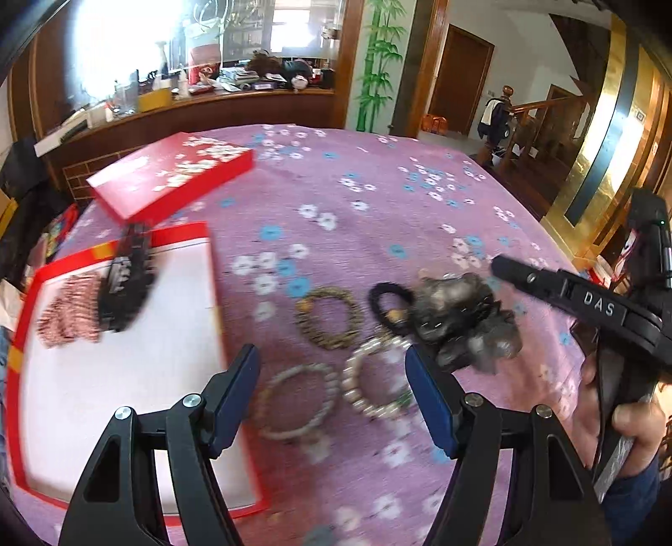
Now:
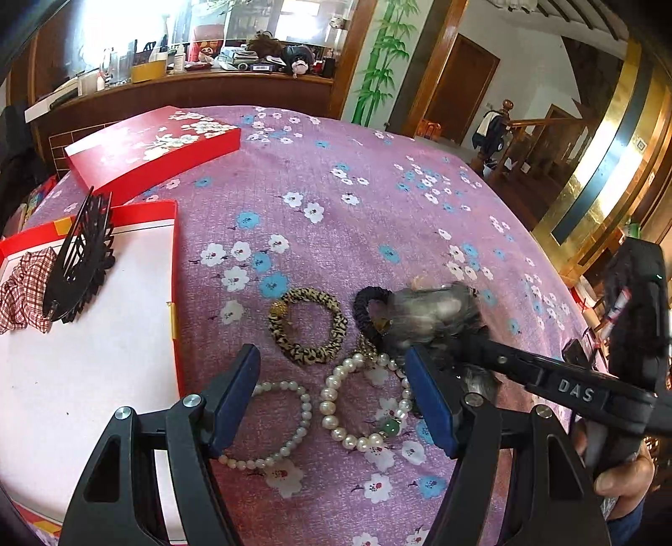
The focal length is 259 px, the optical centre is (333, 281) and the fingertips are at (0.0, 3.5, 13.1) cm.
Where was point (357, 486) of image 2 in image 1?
[378, 451]
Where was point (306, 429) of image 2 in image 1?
[334, 401]
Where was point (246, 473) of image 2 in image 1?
[282, 442]
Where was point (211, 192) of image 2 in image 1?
[234, 210]
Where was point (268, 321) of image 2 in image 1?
[296, 316]
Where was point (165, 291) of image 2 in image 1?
[204, 299]
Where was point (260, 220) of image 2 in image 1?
[281, 232]
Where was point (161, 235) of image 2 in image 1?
[194, 252]
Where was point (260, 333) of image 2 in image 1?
[290, 327]
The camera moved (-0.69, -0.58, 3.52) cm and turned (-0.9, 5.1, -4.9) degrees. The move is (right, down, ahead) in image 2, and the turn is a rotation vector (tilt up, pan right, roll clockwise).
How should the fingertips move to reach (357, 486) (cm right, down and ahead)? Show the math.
In image 1: (378, 451)
Lens distortion: too large to triangulate
Estimated depth ~ 12.1 cm
Right of the camera ~ 1.4 cm
Down from the camera ~ 12.6 cm
Offset = (right, down, depth) - fingertips = (1.4, 12.6, 12.1) - (0.0, 3.5, 13.1) = (1.4, 9.1, -1.0) cm
Between the fingers? no
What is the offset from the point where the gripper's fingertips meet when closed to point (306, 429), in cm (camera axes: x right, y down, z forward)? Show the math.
In image 1: (334, 401)
Lens distortion: too large to triangulate
Estimated depth ~ 13.9 cm
Right of the camera ~ -1.7 cm
Down from the camera ~ 9.0 cm
Offset = (right, down, depth) - fingertips = (-1.7, 9.0, 13.9) - (0.0, 3.5, 13.1) = (-1.7, 5.5, 0.8) cm
Between the fingers? no
